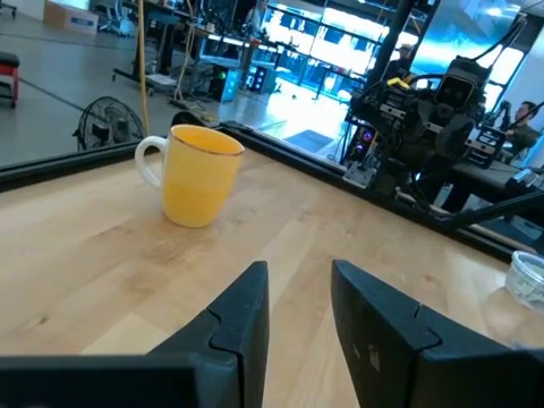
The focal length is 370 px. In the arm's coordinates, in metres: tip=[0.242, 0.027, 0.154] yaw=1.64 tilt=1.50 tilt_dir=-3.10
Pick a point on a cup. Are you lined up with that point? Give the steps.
Cup: at (201, 153)
Going straight down, the gripper lands: below the image
Offset right in the image: about -0.058 m
Offset up in the image: about 0.282 m
Image right, in the arm's axes = (cos(yaw), sin(yaw)) = (cos(1.64), sin(1.64)) = (-0.069, 0.998)
Image up, in the arm's axes = (-sin(yaw), cos(yaw)) = (-0.998, -0.069)
Move = offset right * image right + offset up * image up = -0.058 * (-0.069, 0.998) + 0.282 * (-0.998, -0.069) = (-0.277, -0.077) m
New position = tip + move = (0.242, 0.027) + (-0.277, -0.077) = (-0.035, -0.050) m
Length of the move = sqrt((-0.277)^2 + (-0.077)^2) = 0.288 m
Lined up (within 0.02 m)? 0.288 >= 0.02, so no
